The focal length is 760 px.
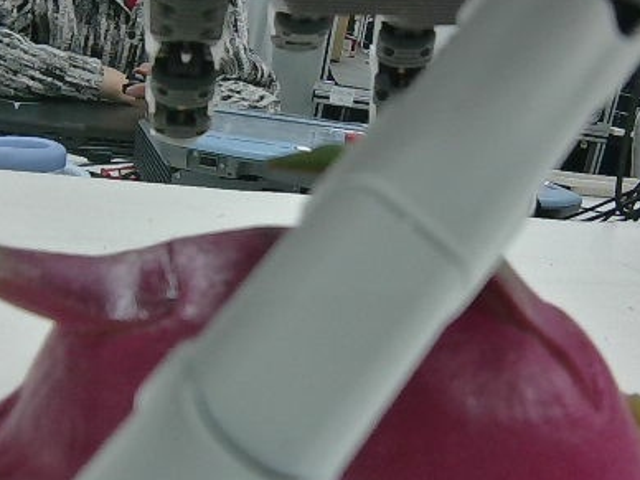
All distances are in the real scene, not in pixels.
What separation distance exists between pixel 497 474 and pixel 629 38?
5.4 centimetres

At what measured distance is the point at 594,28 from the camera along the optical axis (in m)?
0.068

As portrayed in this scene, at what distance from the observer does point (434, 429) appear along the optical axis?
0.094 metres

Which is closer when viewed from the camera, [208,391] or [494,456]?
[208,391]

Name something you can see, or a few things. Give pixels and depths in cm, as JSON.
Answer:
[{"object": "fruit", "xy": [510, 465], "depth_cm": 9.4}]

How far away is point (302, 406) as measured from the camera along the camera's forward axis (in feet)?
0.211

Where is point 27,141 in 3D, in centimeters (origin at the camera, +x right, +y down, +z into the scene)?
(-27.6, -9.4, 71.9)

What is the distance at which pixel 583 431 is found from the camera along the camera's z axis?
96 millimetres

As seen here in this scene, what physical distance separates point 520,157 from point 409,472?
0.149 feet

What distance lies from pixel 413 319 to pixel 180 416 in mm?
21

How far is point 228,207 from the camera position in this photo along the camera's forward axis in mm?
516

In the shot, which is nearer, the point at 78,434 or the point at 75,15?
the point at 78,434

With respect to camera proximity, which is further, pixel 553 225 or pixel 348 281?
pixel 553 225

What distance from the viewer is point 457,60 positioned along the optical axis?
0.226 feet

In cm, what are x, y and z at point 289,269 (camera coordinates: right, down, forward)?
(-0.3, 0.3, 6.7)

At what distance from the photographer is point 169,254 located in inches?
4.08

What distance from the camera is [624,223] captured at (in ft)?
2.260
